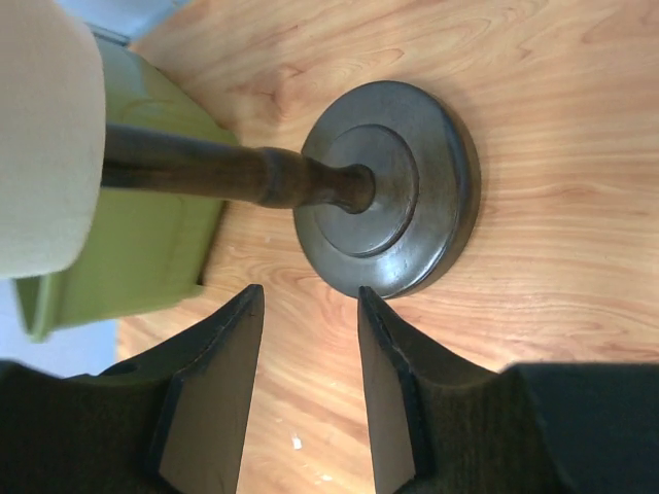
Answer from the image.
Question: What is the distance between the camera and the fabric at (51,74), in inches? Answer in JSON.
Answer: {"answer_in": 4.2}

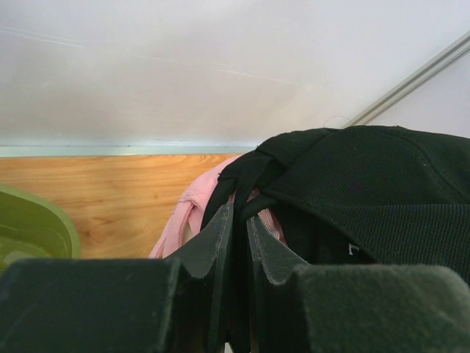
Question: What is the distance between the camera and the pink hat at (183,226), in inches? Answer in JSON.
Answer: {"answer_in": 6.8}

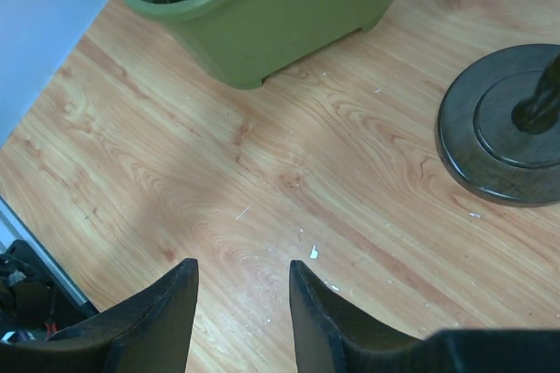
Question: What is the distance between the camera and the bin at (240,39), in inches? Answer in JSON.
Answer: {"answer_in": 13.3}

